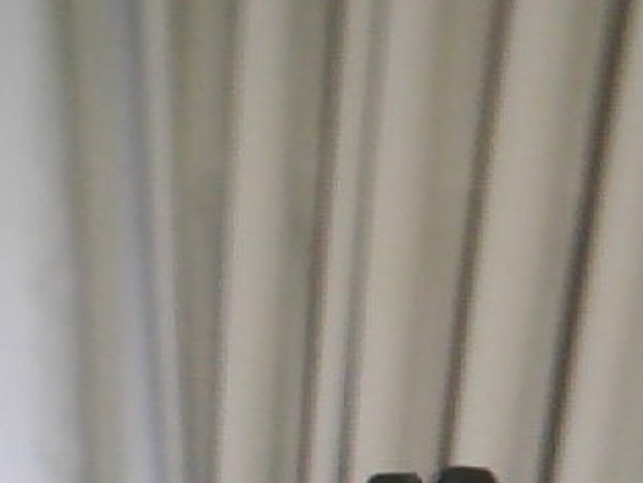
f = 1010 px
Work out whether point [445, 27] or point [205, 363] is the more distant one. point [205, 363]
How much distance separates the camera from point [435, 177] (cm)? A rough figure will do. 93
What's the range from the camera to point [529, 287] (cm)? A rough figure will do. 97
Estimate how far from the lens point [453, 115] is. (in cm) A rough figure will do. 92
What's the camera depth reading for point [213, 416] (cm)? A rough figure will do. 101
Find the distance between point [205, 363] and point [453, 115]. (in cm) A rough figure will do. 35
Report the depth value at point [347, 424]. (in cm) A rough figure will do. 102
